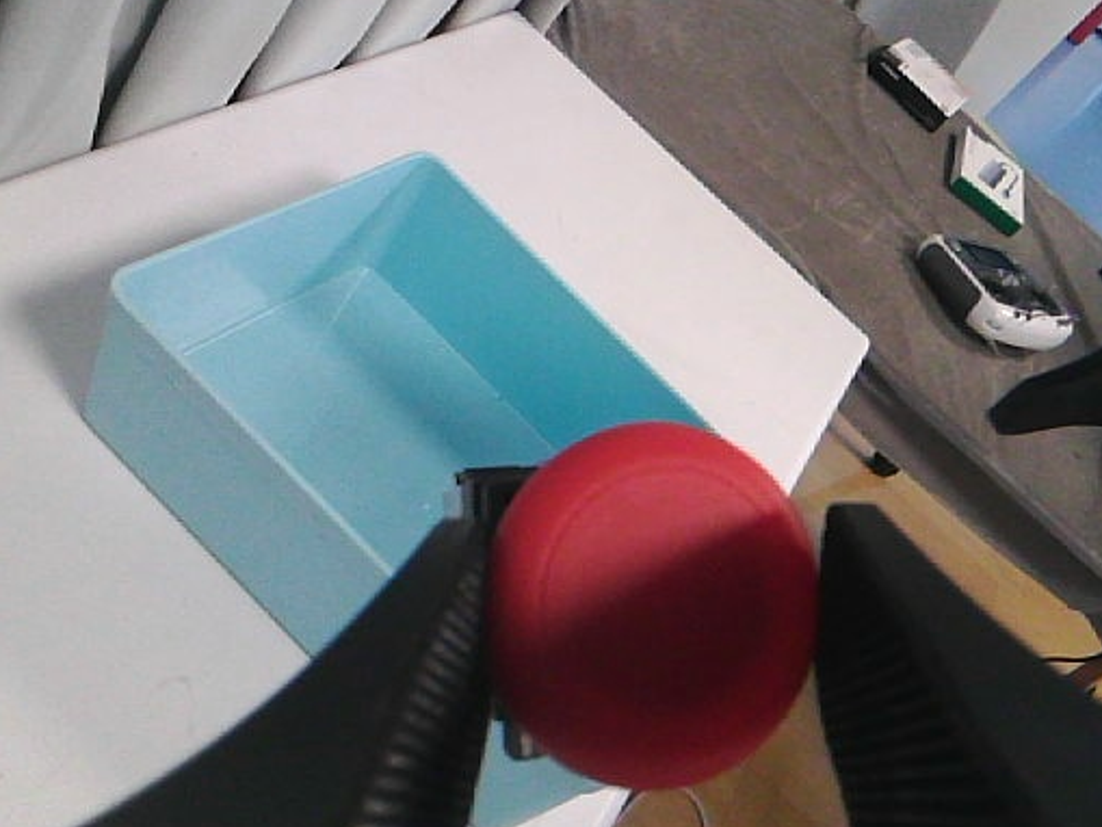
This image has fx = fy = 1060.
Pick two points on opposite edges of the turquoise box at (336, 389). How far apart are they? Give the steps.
Physical size ≈ 24.9 cm
Edge pixels: (159, 496), (543, 266)
Apparent size = √((543 − 159)² + (496 − 266)²) = 448 px
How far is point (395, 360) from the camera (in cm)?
67.8
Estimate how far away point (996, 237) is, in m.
1.435
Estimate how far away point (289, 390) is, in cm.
61.6
